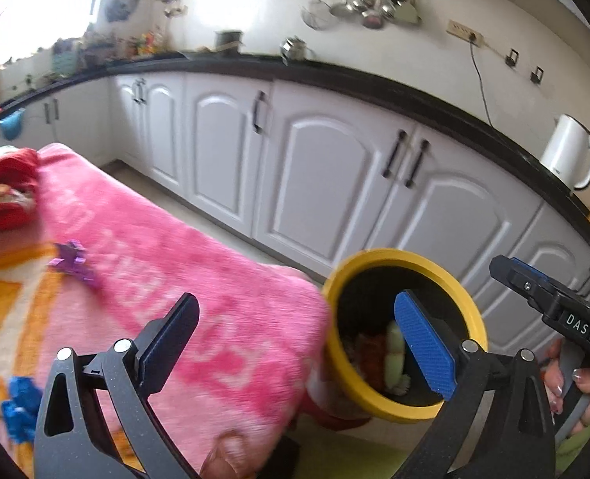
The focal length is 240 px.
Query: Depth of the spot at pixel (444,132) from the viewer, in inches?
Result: roughly 16.8 in
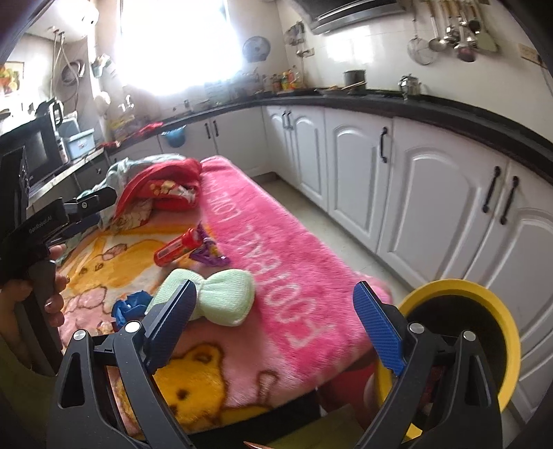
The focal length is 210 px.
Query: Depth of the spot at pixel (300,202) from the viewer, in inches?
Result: roughly 60.0 in
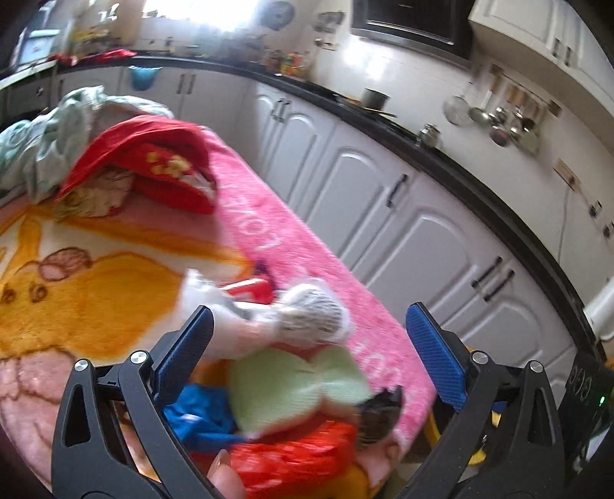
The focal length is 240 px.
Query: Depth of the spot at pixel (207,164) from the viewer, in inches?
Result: roughly 13.6 in
